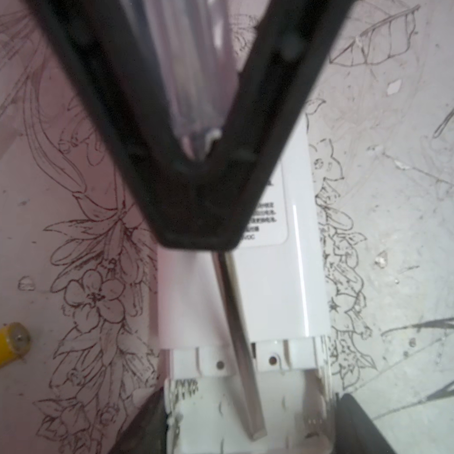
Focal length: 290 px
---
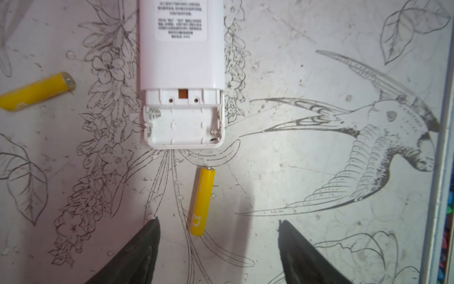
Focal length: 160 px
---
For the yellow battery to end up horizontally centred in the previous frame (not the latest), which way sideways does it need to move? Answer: right
